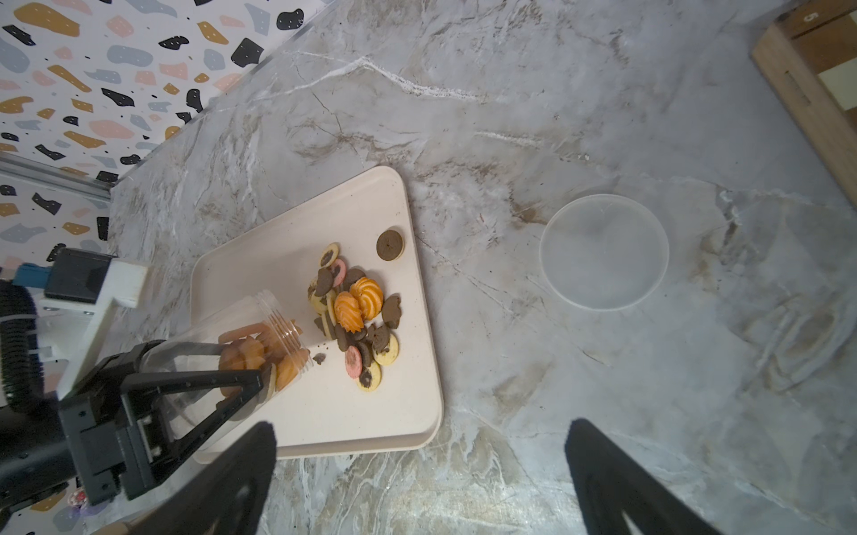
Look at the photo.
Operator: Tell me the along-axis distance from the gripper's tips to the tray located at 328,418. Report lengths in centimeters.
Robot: 15.8 cm
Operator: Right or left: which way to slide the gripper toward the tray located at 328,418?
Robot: left
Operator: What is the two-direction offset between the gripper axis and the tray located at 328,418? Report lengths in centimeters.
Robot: left by 10.3 cm / down by 19.5 cm
